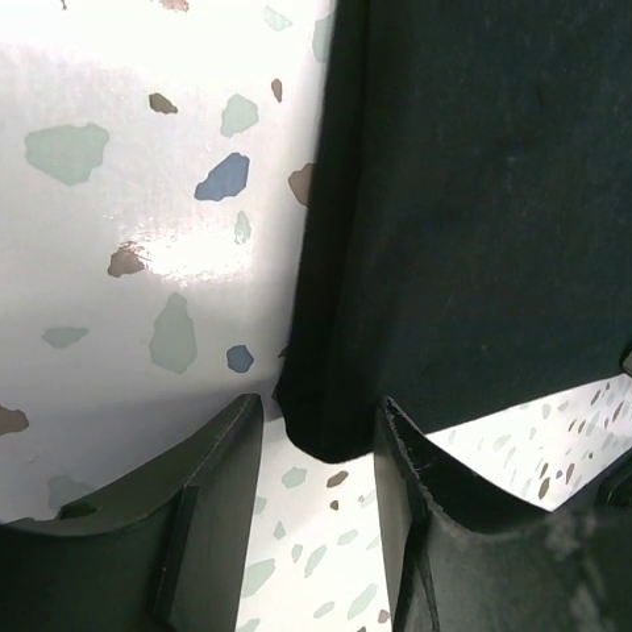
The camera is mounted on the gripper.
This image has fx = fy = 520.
distance gripper fingertips→the black cloth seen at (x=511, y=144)?
Answer:
11.0 cm
